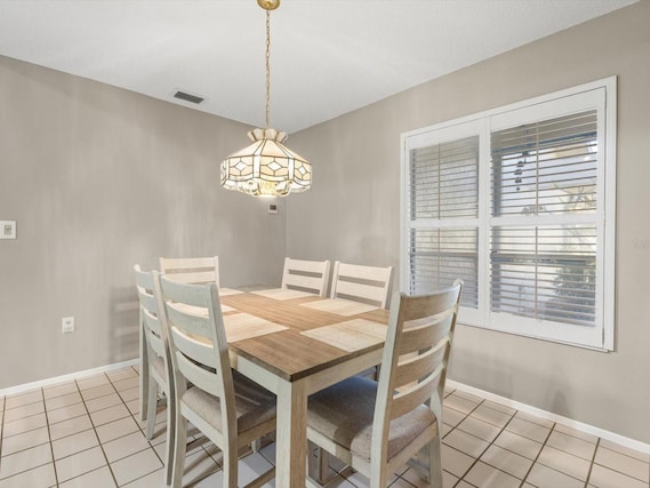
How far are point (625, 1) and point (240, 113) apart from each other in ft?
8.96

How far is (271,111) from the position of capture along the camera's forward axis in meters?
3.15

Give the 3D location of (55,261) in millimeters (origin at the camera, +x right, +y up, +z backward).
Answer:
(-1965, -124, -2322)

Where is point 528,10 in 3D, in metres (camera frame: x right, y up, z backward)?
(1.07, 1.24, -1.81)

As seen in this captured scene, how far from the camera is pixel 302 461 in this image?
3.26 feet

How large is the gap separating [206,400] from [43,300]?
186cm

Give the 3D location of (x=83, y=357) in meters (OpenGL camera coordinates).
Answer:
(-1.84, -0.86, -2.44)

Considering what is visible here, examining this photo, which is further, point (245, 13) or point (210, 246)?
point (210, 246)

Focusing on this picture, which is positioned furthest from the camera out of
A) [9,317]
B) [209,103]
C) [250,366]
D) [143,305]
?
[209,103]

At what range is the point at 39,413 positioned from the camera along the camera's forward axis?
1.92 metres

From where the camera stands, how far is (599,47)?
1868 mm

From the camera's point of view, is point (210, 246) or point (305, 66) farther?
point (210, 246)

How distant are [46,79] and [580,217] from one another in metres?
3.57

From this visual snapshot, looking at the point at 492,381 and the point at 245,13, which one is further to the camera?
the point at 492,381

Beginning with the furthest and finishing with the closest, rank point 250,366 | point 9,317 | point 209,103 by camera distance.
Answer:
point 209,103 → point 9,317 → point 250,366

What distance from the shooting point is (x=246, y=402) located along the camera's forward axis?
129 centimetres

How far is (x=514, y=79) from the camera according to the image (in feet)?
7.09

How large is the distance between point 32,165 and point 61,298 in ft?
3.17

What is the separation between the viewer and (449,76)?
8.06ft

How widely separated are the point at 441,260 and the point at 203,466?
1970 millimetres

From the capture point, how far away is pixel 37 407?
199 cm

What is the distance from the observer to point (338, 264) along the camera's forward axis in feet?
7.47

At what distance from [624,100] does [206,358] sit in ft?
7.79
